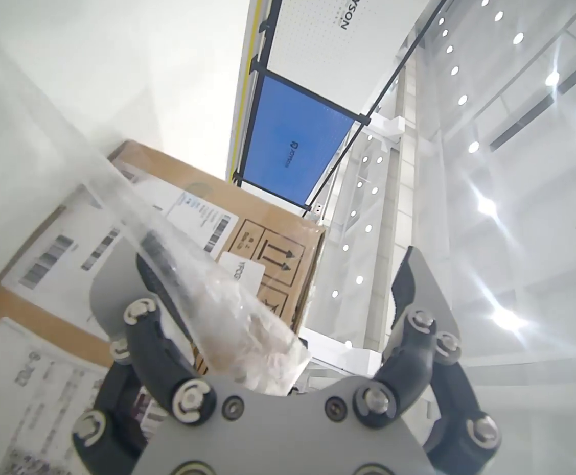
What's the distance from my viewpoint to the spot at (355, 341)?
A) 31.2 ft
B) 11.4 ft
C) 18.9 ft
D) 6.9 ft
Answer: C) 18.9 ft
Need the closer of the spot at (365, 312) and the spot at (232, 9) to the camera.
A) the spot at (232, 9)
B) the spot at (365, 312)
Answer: A) the spot at (232, 9)
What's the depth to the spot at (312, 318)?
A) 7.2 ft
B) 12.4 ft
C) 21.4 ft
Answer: C) 21.4 ft
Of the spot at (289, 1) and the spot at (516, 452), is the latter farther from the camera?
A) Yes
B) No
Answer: A) Yes
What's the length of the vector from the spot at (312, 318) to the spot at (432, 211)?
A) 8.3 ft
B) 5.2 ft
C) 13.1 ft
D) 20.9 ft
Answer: C) 13.1 ft
